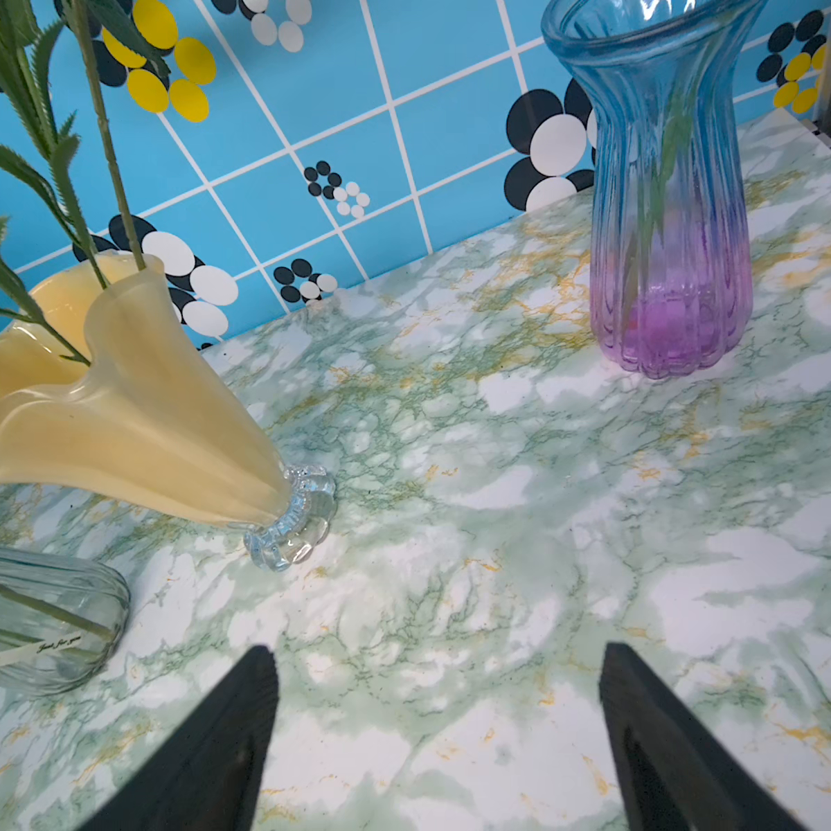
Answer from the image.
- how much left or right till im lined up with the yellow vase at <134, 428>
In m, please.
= left by 0.158
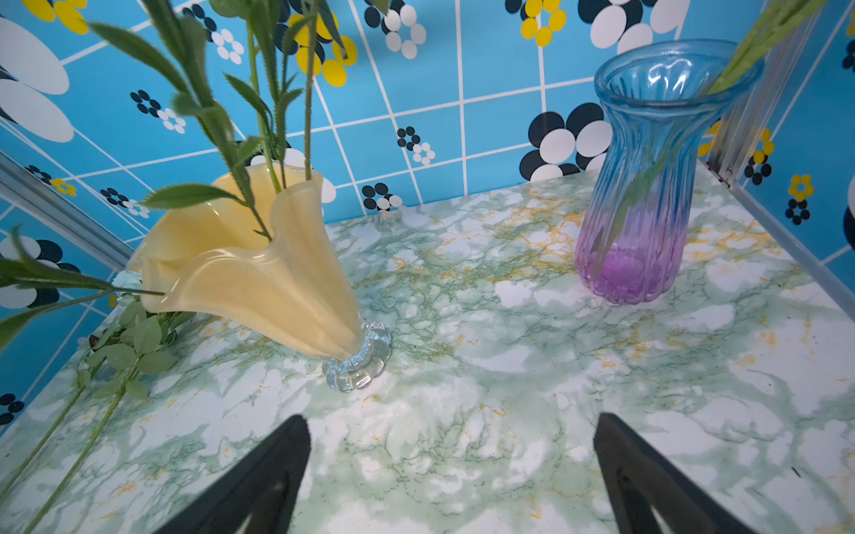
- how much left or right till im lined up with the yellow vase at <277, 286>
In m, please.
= left by 0.127
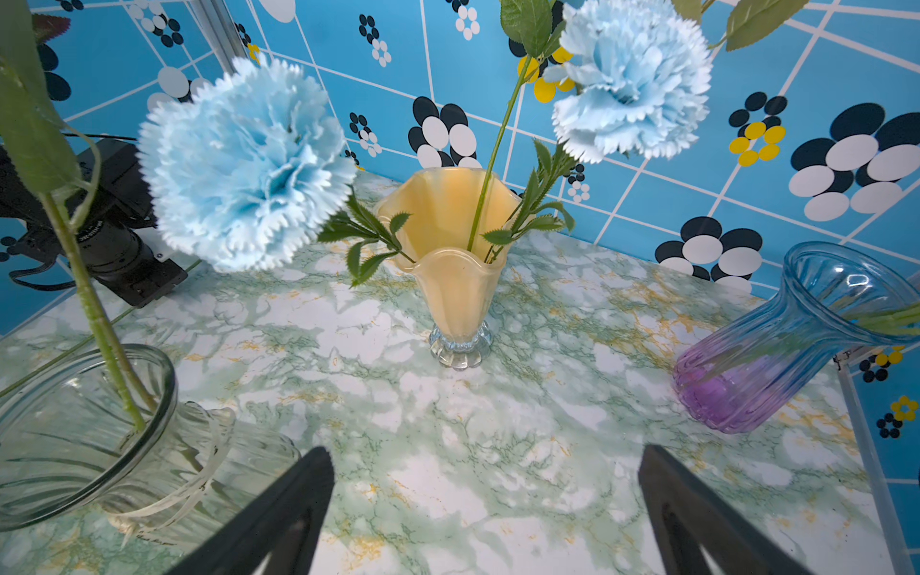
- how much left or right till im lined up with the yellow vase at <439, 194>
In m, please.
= left by 0.045
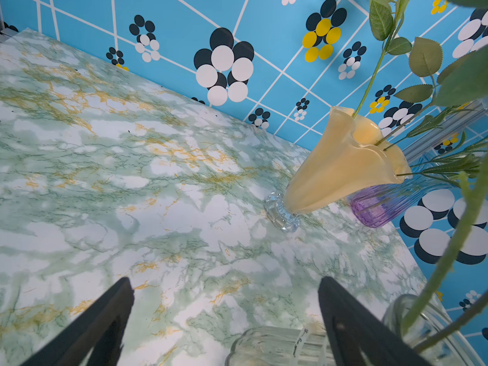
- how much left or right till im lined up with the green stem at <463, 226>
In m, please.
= right by 0.139
